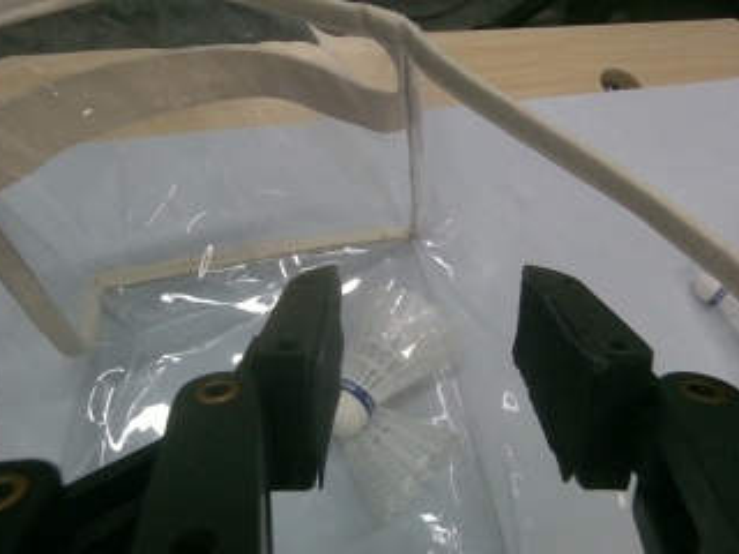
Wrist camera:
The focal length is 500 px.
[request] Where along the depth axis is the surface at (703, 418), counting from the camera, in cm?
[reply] 6.3cm
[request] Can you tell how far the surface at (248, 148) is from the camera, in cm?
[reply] 35.6cm
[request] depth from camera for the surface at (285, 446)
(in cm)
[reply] 7.4cm
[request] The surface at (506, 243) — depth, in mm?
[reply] 372mm
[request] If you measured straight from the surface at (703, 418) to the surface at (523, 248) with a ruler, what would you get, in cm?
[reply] 32.1cm
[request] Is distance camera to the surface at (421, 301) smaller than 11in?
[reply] no
